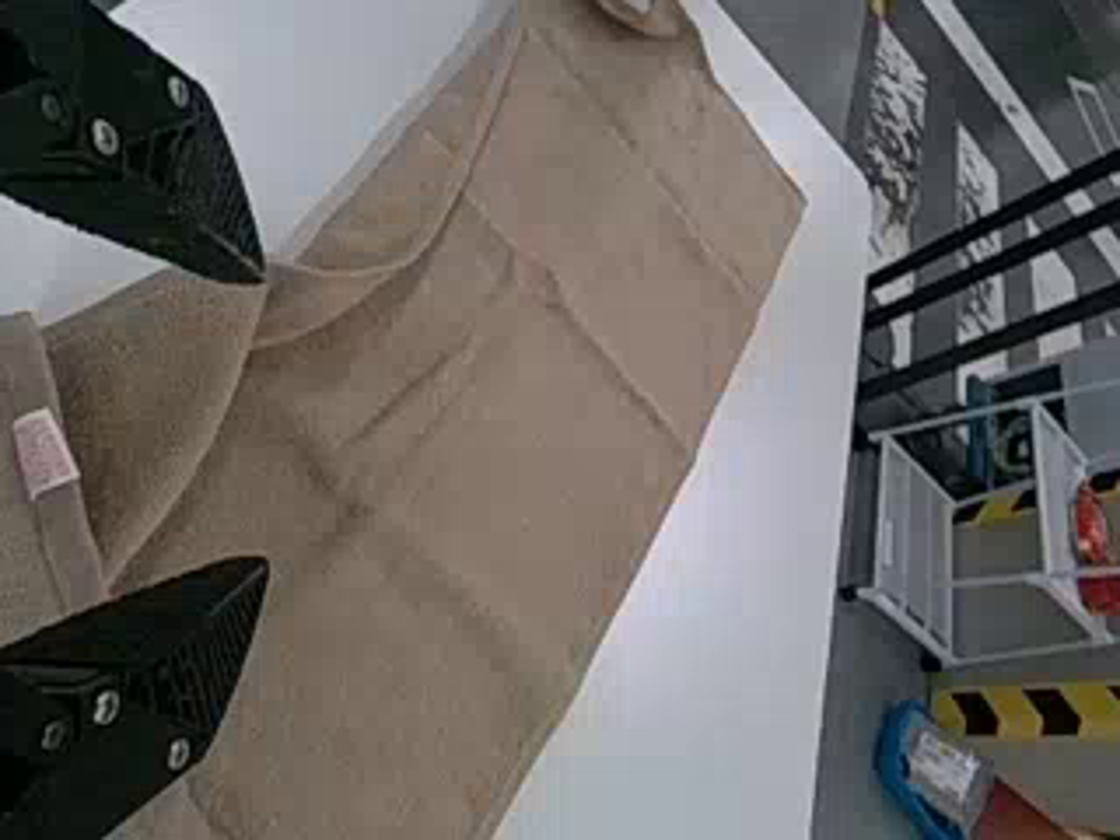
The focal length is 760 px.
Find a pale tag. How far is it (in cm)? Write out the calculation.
Pixel: (47, 453)
Opposite edges: (27, 413), (55, 488)
Span in the image = √((55 − 27)² + (488 − 413)²) = 80 px
True span ≈ 3.2 cm
Depth = focal length × true span ÷ span in the image = 760 × 3.2 ÷ 80 = 30.4 cm
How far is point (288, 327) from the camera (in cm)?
37.3
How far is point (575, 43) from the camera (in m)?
0.616
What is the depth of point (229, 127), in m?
0.396
